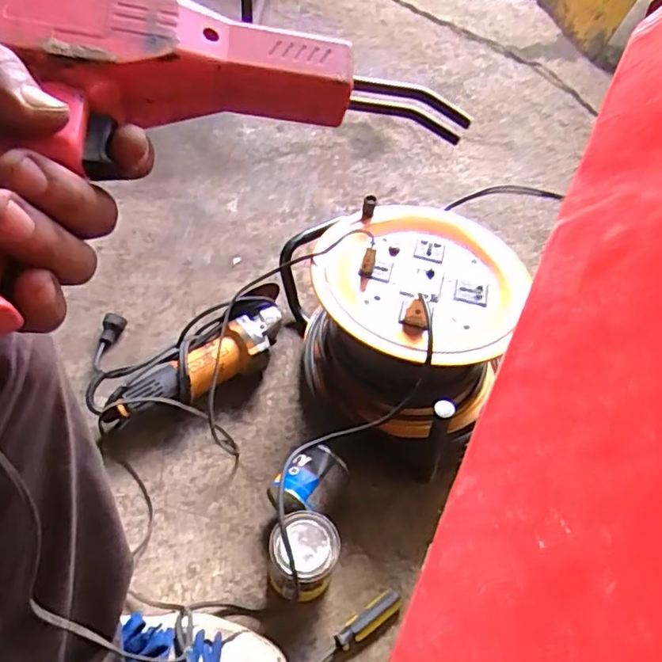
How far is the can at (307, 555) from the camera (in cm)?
62.2
